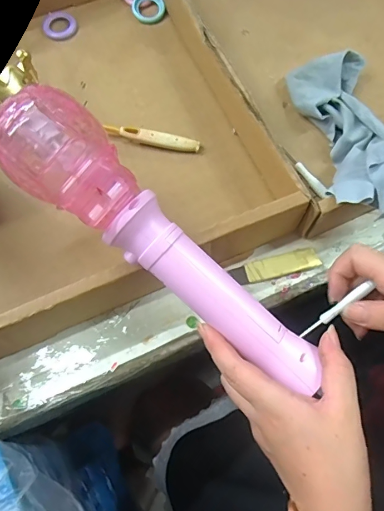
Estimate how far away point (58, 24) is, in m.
0.46
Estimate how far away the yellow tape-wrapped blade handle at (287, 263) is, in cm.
37.2
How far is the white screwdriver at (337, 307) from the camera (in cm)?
31.0
